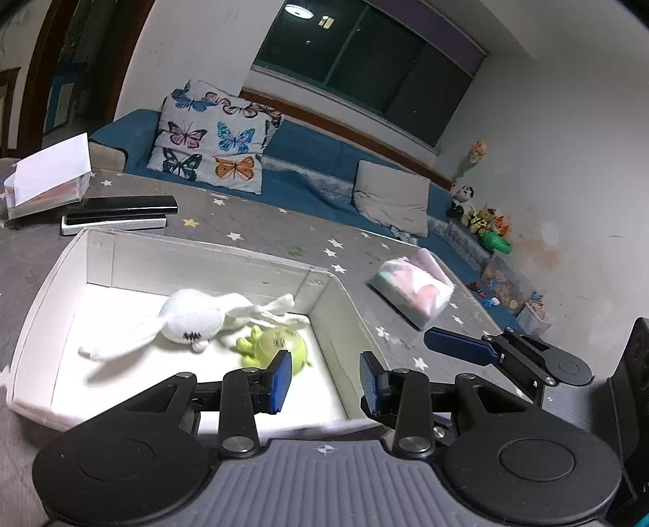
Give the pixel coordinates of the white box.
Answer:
(49, 292)

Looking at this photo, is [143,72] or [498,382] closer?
[498,382]

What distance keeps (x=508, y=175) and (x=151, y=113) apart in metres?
2.61

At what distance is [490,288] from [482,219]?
0.72 metres

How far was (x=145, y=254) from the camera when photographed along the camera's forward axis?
25.5 cm

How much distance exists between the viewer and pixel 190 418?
0.07m

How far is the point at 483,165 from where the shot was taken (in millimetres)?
2304

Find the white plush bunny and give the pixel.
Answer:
[191, 320]

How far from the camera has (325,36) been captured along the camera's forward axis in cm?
190.9

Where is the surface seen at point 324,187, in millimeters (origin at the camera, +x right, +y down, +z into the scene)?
(-21, -647, 1927)

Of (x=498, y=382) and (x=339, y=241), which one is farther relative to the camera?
(x=339, y=241)

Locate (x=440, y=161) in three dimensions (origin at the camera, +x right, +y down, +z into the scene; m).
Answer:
(1.165, -1.272, 2.774)

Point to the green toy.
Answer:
[280, 347]

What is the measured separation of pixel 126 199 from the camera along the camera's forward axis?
33.9cm

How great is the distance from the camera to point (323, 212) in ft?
5.51

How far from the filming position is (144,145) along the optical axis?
3.614 ft

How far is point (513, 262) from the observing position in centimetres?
199.9

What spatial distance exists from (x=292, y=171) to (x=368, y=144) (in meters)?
0.80

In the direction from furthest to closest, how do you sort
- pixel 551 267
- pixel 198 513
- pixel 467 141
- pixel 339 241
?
pixel 467 141
pixel 551 267
pixel 339 241
pixel 198 513

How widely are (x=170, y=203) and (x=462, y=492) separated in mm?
442
